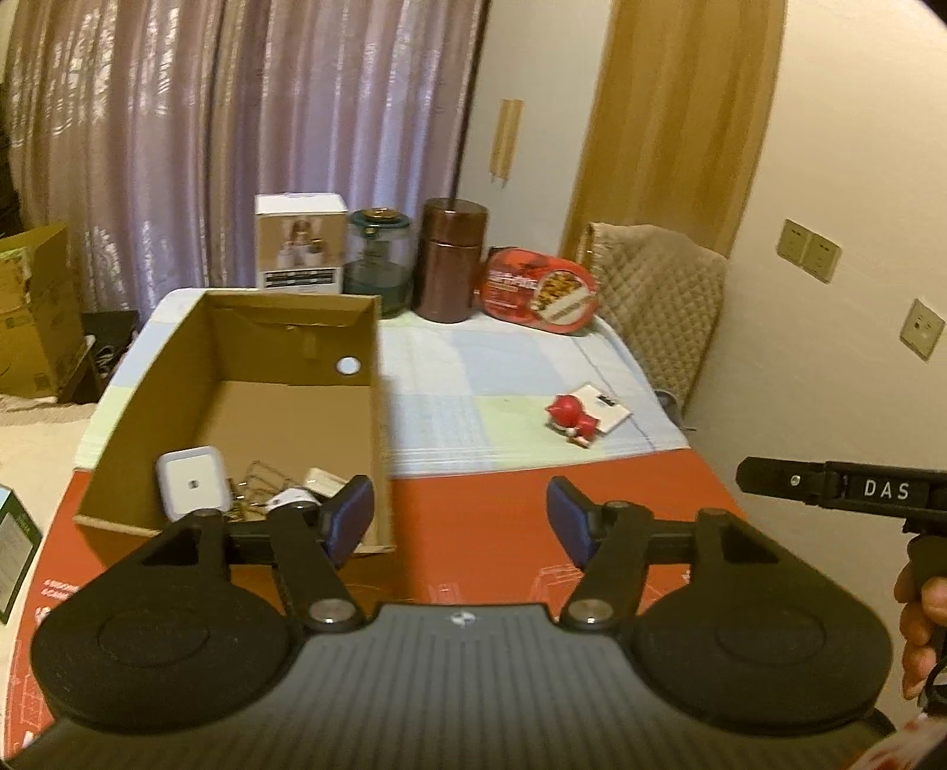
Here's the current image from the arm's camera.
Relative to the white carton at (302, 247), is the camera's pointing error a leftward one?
no
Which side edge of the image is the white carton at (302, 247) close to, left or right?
left
